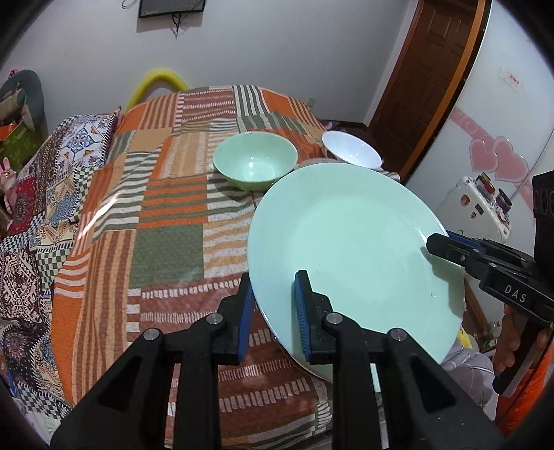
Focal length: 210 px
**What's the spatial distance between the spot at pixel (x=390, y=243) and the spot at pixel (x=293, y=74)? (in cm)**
173.7

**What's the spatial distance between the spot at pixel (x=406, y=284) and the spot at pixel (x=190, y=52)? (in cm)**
154.8

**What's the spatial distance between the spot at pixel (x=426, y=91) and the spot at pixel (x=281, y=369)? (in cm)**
224.9

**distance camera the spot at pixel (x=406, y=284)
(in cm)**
14.4

